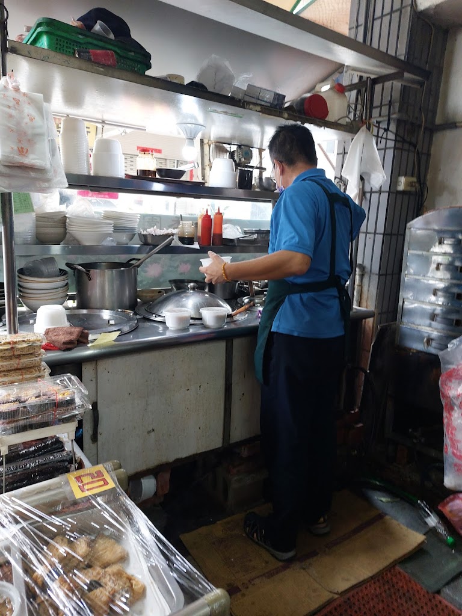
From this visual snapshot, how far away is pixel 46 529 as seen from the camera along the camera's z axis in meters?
0.93

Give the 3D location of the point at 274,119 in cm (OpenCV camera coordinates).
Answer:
(27, -117, 255)

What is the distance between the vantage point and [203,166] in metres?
3.40

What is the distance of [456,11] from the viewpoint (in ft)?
9.35

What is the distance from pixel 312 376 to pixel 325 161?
8.71 ft

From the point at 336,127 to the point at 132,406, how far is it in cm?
221

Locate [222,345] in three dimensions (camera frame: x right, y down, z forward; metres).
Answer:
(-0.05, 0.21, 2.35)

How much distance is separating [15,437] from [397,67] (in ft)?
9.94

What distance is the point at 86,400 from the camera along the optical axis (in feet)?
4.00

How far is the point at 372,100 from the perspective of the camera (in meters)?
3.09

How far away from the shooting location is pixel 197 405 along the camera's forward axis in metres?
2.33

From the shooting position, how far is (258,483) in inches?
103

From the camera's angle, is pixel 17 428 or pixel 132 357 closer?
pixel 17 428

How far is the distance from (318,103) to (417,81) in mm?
882

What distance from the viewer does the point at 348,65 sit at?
2.74m

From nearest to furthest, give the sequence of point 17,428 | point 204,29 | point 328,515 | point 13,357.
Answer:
point 17,428, point 13,357, point 328,515, point 204,29

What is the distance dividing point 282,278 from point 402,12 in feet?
7.98

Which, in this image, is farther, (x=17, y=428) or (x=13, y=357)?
(x=13, y=357)

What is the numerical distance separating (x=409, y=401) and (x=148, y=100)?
8.58 ft

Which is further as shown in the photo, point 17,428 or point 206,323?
point 206,323

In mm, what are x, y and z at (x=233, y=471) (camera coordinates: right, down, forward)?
(13, 1007, 2535)

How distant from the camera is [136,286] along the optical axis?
2723 millimetres

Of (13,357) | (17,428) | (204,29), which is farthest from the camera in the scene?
(204,29)
